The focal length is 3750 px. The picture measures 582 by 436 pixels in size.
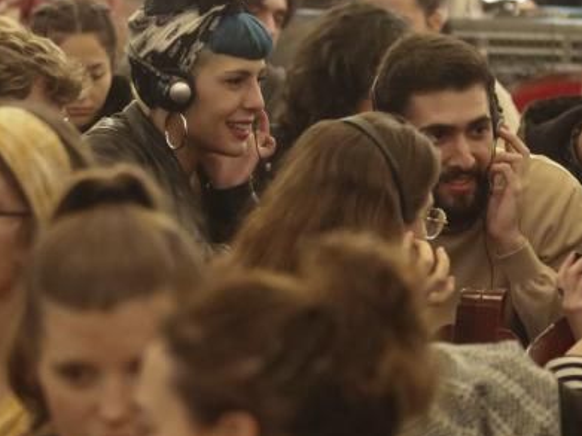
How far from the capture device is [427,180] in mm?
4560

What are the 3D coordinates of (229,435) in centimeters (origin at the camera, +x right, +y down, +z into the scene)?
(-4, 15, 266)

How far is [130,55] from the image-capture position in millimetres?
6305

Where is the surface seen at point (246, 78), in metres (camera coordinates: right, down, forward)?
(-0.07, -0.23, 6.29)

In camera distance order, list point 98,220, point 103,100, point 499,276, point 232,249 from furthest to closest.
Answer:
point 103,100 → point 499,276 → point 232,249 → point 98,220

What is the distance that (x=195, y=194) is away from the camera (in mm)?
6311

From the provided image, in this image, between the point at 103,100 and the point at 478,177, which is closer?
the point at 478,177

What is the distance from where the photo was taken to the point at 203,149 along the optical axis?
6.31m

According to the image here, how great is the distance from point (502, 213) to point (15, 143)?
1.91 m

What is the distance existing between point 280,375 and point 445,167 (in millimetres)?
3483

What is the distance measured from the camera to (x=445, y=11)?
34.6 ft

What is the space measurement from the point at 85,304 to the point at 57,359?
0.06 metres

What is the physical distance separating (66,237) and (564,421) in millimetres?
642

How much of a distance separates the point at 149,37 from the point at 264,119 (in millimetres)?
240

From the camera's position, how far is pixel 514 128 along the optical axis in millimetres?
7596

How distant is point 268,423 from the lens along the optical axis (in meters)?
2.66

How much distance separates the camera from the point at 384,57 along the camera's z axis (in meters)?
6.39

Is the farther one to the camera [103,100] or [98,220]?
[103,100]

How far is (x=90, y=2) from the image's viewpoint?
8.22 metres

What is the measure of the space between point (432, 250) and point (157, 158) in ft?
3.89

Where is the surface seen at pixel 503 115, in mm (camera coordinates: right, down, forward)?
(410, -198, 7229)

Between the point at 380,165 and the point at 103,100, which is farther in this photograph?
the point at 103,100

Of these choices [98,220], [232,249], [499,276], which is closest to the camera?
[98,220]
